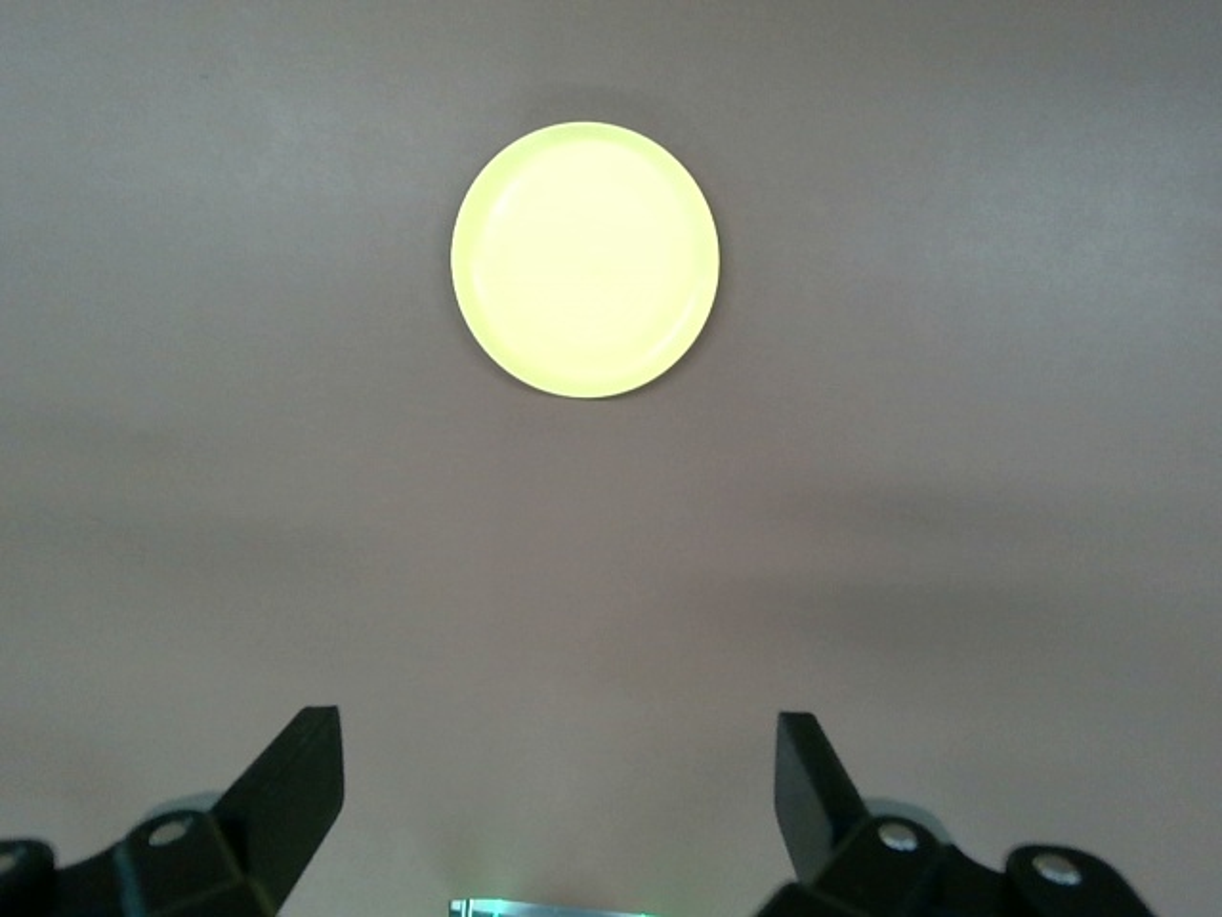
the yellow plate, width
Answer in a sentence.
To fit around the yellow plate, the fingers should spread 0.186 m.
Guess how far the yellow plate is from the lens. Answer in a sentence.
From the lens, the yellow plate is about 0.522 m away.
